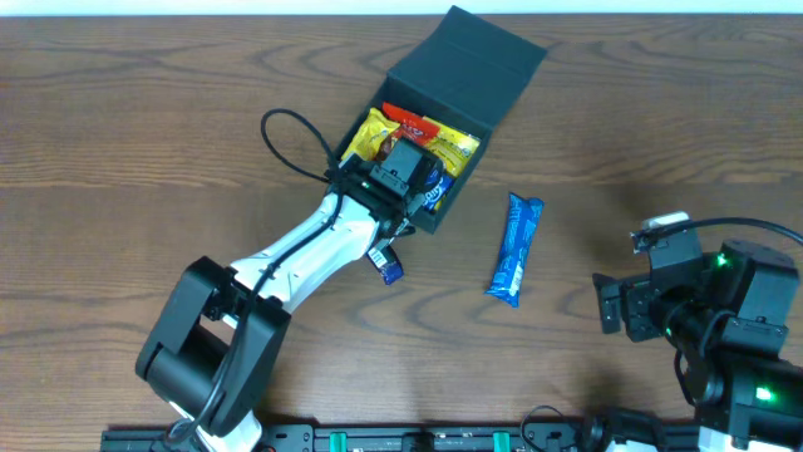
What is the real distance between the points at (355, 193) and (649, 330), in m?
0.350
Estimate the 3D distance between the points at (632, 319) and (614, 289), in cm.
3.7
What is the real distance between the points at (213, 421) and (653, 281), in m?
0.452
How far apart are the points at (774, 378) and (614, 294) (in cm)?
19.5
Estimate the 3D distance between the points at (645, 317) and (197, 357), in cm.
45.2
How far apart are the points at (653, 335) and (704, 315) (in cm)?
9.0
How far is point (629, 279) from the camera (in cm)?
61.9
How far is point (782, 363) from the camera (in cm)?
45.9
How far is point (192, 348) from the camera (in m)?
0.474
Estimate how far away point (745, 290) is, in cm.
47.7
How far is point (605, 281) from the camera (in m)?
0.625
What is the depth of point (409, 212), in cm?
80.2
